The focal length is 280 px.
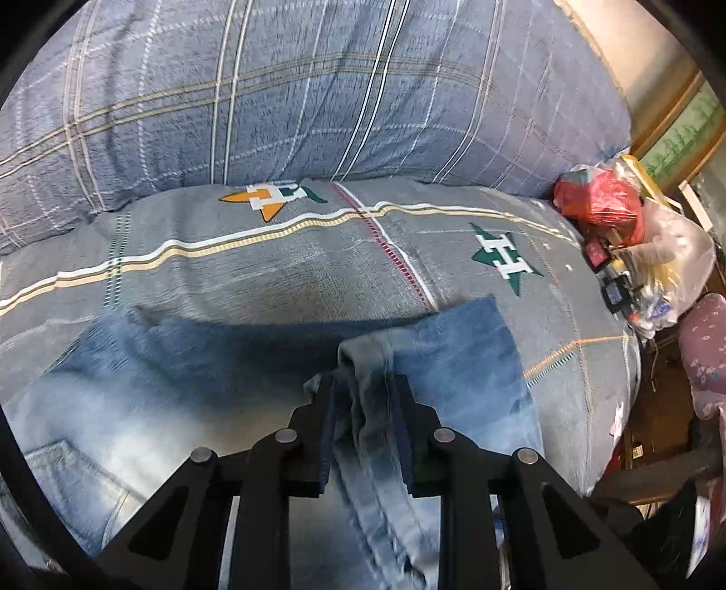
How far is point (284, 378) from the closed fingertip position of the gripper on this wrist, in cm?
4.4

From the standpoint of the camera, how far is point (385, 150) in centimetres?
28.7

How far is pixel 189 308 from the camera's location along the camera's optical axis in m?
0.156

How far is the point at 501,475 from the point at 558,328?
0.269 meters

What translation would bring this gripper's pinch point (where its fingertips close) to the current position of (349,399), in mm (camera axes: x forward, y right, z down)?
(4, -6, 10)

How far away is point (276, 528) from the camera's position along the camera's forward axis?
4.5 centimetres

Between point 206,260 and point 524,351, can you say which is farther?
point 524,351

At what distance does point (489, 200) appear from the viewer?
1.184 feet

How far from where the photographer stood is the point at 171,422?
10.5cm

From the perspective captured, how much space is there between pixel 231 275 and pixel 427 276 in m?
0.155

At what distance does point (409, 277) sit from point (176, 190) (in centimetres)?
23.6

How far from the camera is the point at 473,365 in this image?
0.157 meters

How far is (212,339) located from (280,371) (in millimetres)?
42

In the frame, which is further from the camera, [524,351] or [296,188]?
[296,188]

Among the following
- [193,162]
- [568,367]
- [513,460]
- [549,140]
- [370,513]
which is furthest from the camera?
[549,140]

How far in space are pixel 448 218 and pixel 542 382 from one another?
0.661ft

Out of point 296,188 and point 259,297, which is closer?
point 259,297

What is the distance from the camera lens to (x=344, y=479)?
0.405ft

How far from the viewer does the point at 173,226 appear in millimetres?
184

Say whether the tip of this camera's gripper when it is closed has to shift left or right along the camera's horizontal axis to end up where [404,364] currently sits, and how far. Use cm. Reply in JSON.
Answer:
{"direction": "right", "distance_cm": 2.2}

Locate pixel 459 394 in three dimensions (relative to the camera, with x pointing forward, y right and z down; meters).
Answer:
(0.148, 0.056, 0.048)

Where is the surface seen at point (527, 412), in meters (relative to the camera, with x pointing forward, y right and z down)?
(0.158, 0.115, 0.070)

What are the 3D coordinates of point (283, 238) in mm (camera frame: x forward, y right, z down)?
(210, -63, -57)

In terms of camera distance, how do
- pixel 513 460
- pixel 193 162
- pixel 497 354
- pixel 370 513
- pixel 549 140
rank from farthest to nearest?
1. pixel 549 140
2. pixel 193 162
3. pixel 497 354
4. pixel 370 513
5. pixel 513 460

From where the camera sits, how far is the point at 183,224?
189mm

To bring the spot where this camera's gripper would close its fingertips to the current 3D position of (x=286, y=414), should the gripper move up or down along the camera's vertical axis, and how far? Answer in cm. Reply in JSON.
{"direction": "down", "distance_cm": 2.1}

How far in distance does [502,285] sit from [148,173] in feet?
1.206
